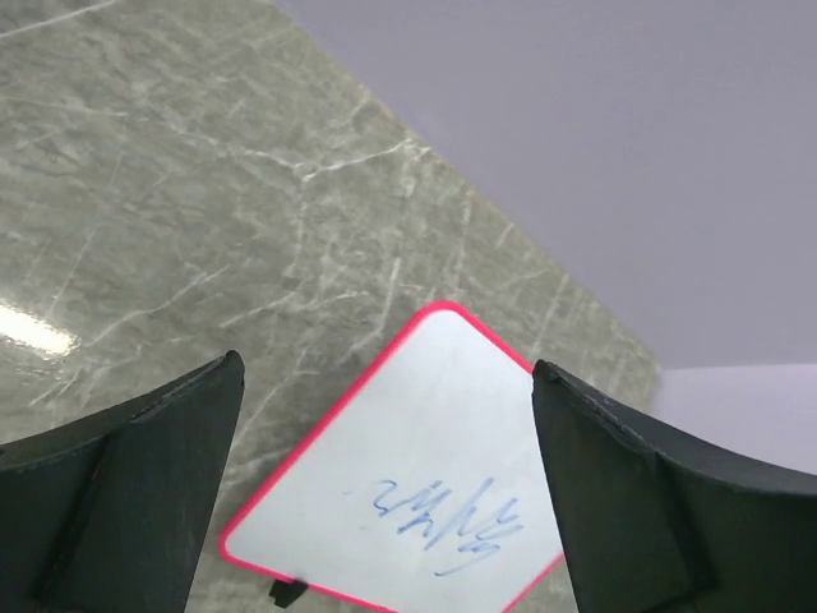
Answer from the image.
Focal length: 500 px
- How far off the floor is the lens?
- 45.2 centimeters
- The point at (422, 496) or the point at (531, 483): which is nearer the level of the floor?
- the point at (422, 496)
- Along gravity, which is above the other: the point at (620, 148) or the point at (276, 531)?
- the point at (620, 148)
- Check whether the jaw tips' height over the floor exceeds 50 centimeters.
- no
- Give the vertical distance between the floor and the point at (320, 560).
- 4.5 centimeters
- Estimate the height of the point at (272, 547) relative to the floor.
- 4.3 centimeters
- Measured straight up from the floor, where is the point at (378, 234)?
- 0.0 centimeters
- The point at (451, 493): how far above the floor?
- 11.1 centimeters
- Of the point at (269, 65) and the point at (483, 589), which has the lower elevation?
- the point at (269, 65)
